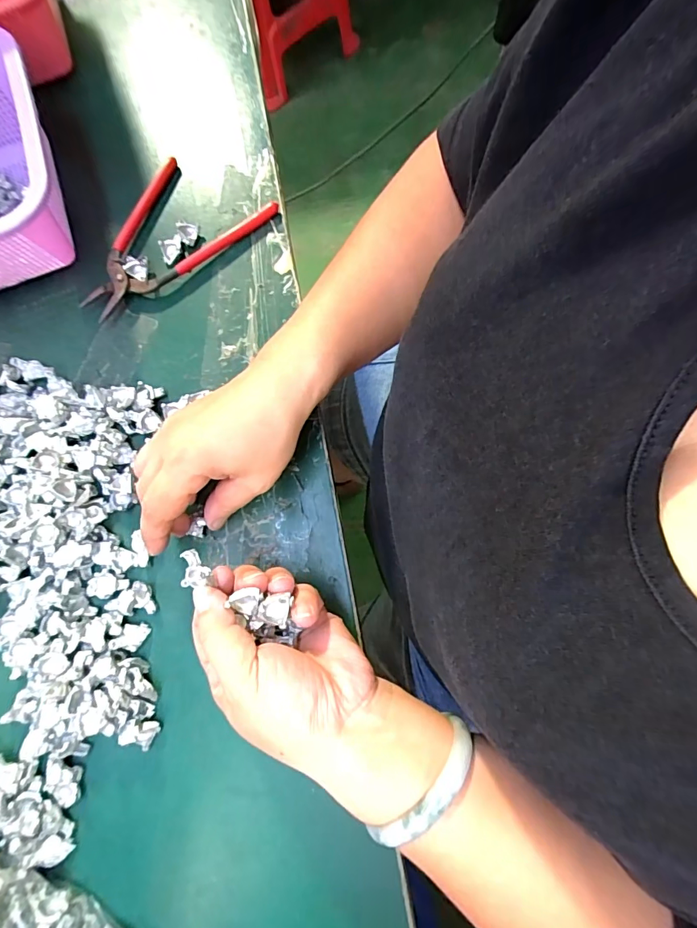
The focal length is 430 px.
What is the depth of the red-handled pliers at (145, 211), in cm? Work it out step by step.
Edge pixels: (100, 316), (279, 204)
Real size across the line of sight: about 17.1 cm
Size in the image = sqrt((279 - 100)^2 + (316 - 204)^2) = 211 px
Depth = focal length * real size / size in the image = 430 * 17.1 / 211 = 34.8 cm
